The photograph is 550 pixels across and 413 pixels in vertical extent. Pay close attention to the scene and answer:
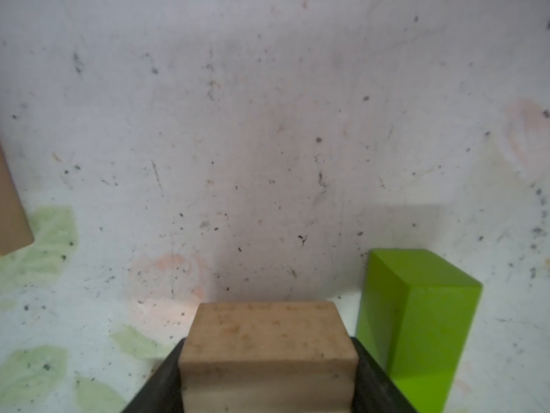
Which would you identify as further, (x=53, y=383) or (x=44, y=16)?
(x=53, y=383)

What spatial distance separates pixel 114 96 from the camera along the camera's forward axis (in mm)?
87

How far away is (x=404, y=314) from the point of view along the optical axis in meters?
0.086

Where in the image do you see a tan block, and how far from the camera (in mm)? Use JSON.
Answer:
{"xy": [267, 343], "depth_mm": 80}

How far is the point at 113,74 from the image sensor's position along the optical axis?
3.38 inches

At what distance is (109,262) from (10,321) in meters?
0.059

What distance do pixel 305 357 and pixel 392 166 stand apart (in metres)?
0.078

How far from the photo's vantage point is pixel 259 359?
0.074 m

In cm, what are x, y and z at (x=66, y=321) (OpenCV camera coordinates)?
(-10.1, 5.2, 10.7)

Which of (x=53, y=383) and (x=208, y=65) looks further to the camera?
(x=53, y=383)

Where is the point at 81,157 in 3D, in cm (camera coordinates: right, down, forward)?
(-7.7, -1.8, 9.1)

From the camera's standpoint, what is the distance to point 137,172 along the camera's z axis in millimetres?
94

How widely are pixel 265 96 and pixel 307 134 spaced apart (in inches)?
0.84

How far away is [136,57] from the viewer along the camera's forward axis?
0.085 meters

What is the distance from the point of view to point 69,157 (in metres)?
0.091

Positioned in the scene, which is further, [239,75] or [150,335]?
[150,335]

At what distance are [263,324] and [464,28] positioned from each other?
0.419 feet

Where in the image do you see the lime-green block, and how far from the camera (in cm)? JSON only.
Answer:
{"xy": [417, 322], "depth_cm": 8.6}

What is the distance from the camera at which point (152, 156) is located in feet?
0.305
